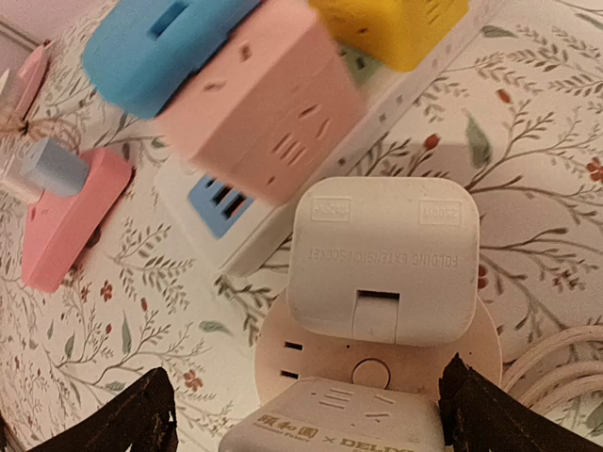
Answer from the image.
Measured in 3D, the distance from the point at (151, 22) to the point at (78, 335) is 259 mm.
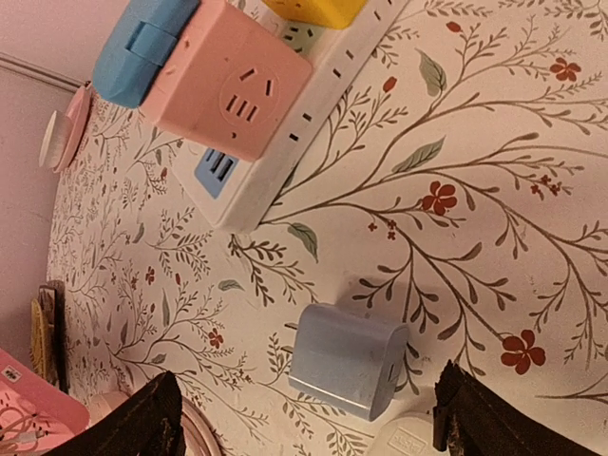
Measured in 3D, the distance from the point at (185, 126) to the point at (140, 56) is 39 mm.
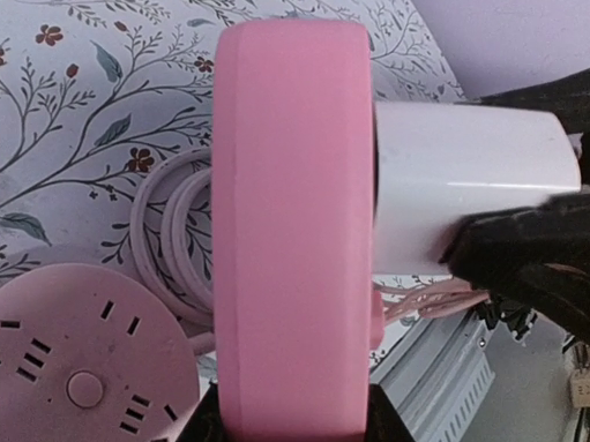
Measured in 3D, the distance from the point at (21, 141) to the point at (506, 315) is 483 mm.
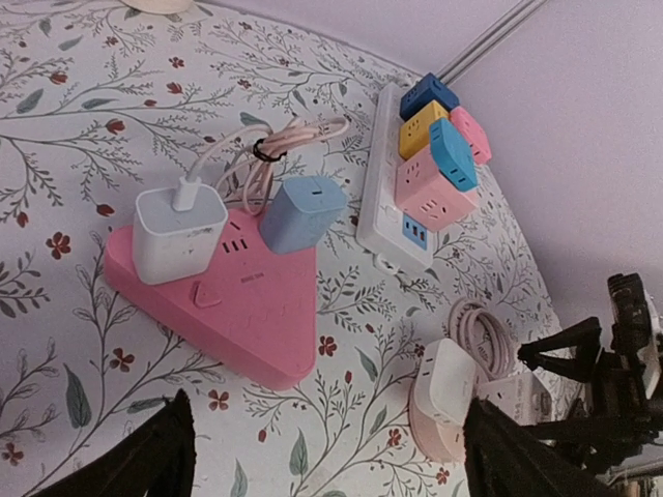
Measured in 3D, the distance from the point at (611, 70) to the point at (156, 122) is 765 mm.
